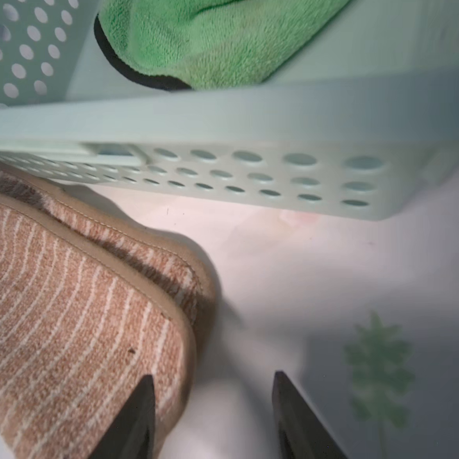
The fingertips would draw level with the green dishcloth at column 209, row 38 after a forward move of 0.119 m.
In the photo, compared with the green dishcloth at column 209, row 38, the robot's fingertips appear lower.
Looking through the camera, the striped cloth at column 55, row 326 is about 0.148 m away.
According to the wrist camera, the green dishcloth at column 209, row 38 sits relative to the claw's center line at 0.113 m up.
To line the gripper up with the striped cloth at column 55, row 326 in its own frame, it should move 0.085 m left and 0.023 m down.
